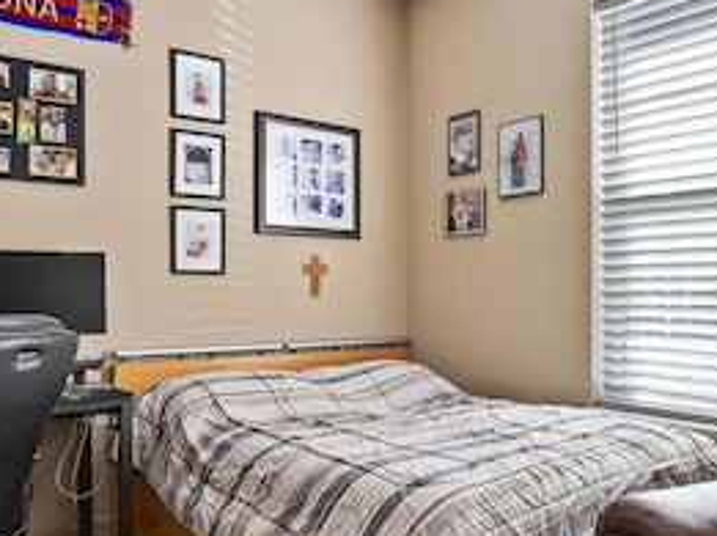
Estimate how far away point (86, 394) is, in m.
2.98
